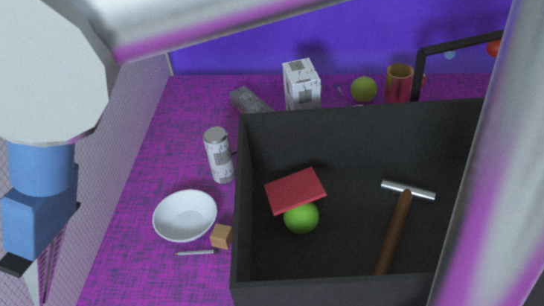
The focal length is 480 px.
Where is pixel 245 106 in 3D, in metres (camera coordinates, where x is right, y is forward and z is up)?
(-0.067, 1.220, 0.118)

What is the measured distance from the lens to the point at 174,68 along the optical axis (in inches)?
58.45

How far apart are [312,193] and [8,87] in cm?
72.0

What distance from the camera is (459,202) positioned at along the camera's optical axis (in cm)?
37.8

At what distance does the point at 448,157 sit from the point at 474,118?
11.9 centimetres

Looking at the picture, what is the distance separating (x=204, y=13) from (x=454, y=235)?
0.912 feet

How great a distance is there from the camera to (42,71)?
0.845ft

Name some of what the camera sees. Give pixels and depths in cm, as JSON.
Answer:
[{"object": "hammer", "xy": [398, 219], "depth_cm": 94.8}, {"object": "mug", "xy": [399, 85], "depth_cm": 119.1}, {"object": "bowl", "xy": [184, 216], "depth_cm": 102.9}, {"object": "box", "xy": [301, 85], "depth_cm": 106.6}]

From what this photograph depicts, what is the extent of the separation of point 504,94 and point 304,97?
0.813m

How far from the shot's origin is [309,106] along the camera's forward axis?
3.644 ft

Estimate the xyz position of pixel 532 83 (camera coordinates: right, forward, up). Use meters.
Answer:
(0.142, 0.262, 0.038)

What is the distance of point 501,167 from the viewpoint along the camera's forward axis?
1.017 feet

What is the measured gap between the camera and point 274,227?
0.990 meters

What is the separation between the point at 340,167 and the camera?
1.094m

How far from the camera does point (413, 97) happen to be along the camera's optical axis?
3.513ft
